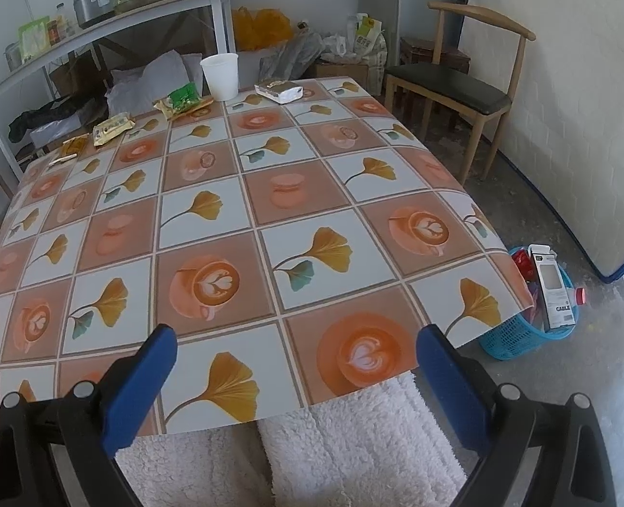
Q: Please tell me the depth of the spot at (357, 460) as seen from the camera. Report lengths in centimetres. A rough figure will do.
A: 18 centimetres
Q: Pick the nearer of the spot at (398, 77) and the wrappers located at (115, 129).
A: The wrappers located at (115, 129)
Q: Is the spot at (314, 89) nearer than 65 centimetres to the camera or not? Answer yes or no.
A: Yes
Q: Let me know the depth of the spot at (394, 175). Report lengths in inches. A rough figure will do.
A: 13 inches
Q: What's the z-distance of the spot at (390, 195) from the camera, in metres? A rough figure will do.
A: 0.30 metres
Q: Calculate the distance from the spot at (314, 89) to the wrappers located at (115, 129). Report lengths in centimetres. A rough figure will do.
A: 39 centimetres
